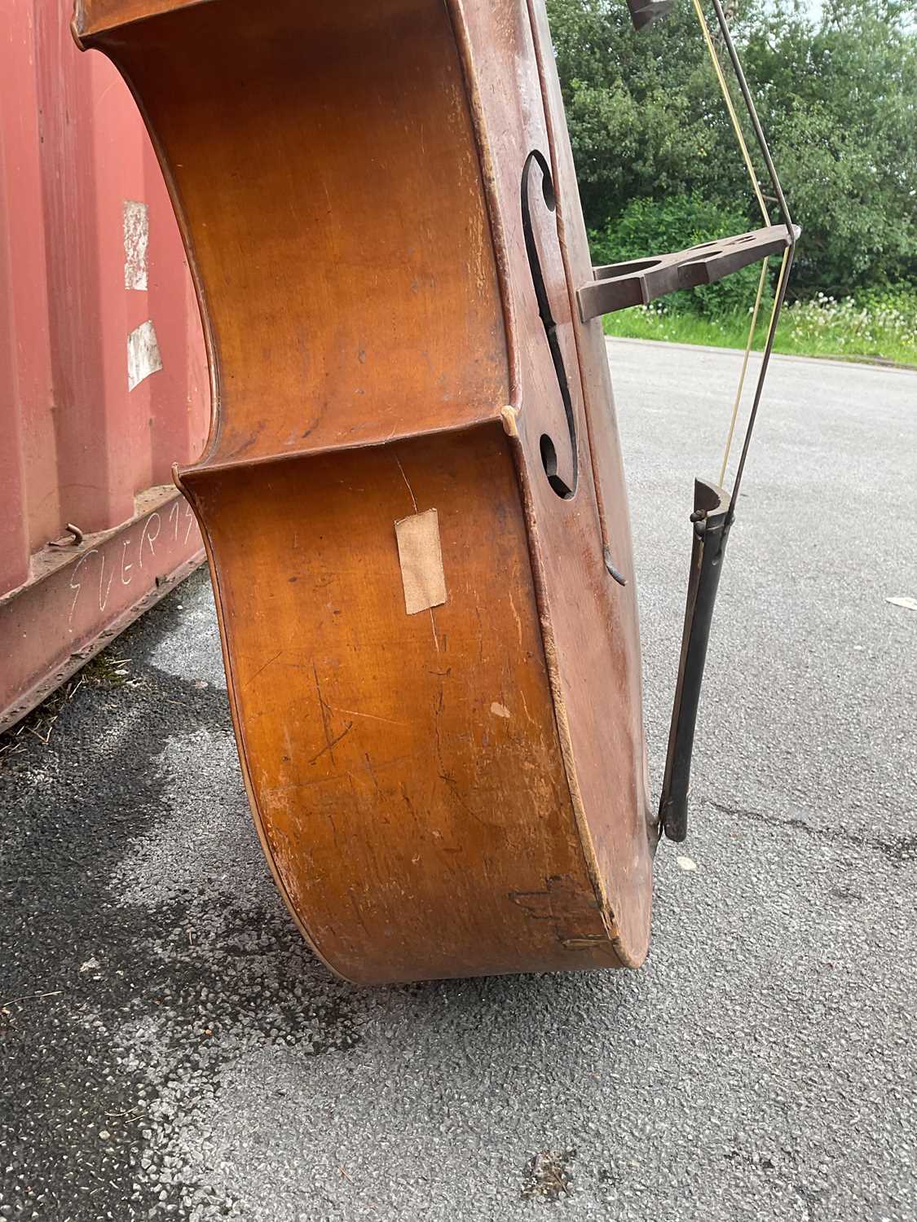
Question: Could you tell me the width of the white label on wood located at (421, 561), in cm?
Answer: 2.3 cm.

Question: the f-hole vs the white label on wood located at (421, 561), which is bigger irl
Answer: The f-hole.

Question: From this vantage point, how far off is the scratch on wood located at (324, 716), in cm?
Answer: 96.1 cm.

Question: The scratch on wood located at (324, 716) — real length, in cm?
Answer: 6.0 cm.

